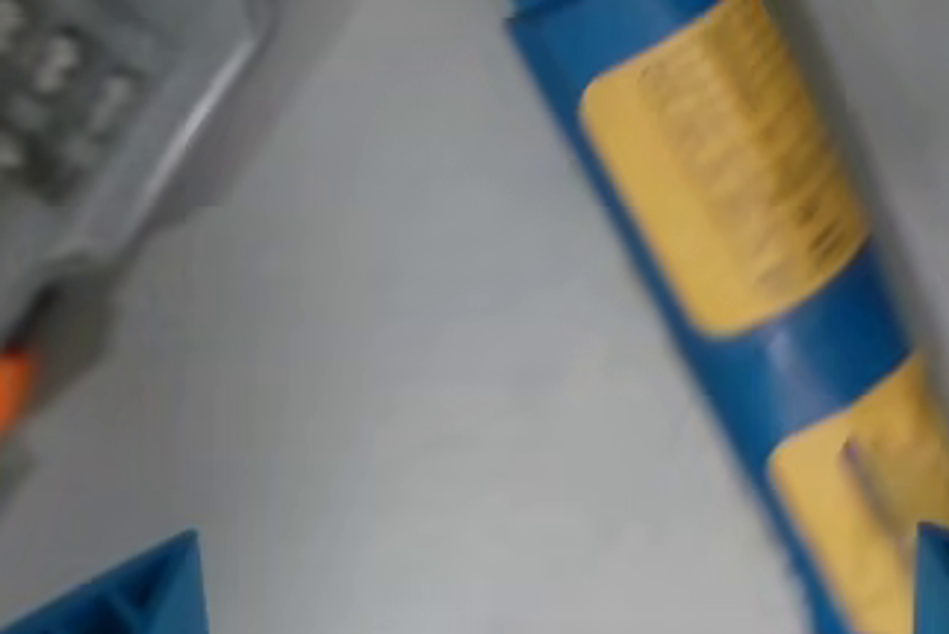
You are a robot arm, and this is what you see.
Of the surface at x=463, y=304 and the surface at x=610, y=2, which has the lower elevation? The surface at x=463, y=304
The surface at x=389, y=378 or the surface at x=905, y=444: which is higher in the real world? The surface at x=905, y=444
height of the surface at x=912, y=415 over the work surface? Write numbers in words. Two centimetres
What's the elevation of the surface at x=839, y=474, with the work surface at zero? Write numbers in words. Three centimetres
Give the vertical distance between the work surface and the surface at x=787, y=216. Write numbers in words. Three centimetres
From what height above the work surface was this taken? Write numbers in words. Thirty-two centimetres
